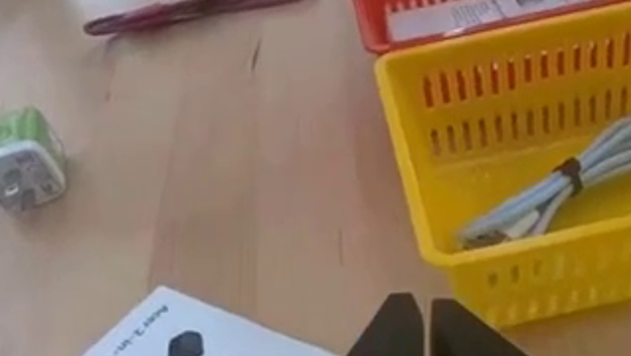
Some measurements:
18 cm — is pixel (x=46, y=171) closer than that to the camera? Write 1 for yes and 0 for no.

0

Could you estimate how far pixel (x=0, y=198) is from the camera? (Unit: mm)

323 mm

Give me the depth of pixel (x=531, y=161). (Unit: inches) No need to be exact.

11 in

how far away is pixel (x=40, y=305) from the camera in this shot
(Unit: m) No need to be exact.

0.28 m

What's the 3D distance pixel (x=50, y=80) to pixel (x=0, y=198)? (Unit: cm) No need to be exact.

13 cm

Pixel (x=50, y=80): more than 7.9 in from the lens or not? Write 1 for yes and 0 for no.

1

